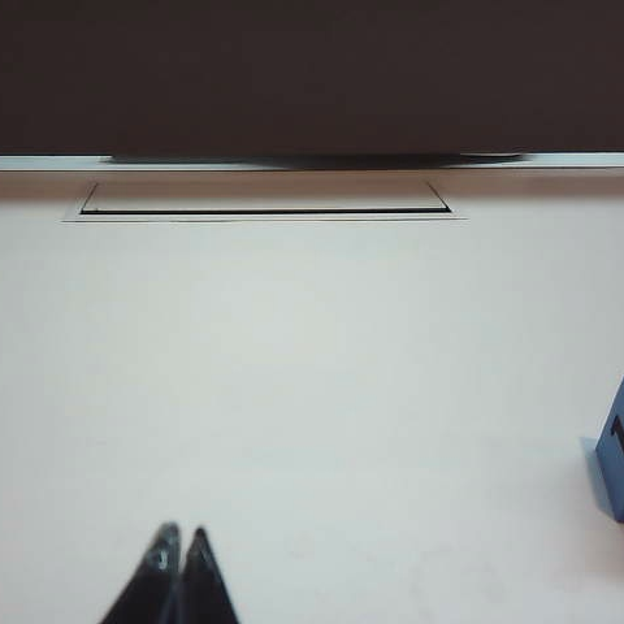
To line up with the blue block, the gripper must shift right.
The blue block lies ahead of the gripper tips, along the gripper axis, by 15.1 centimeters.
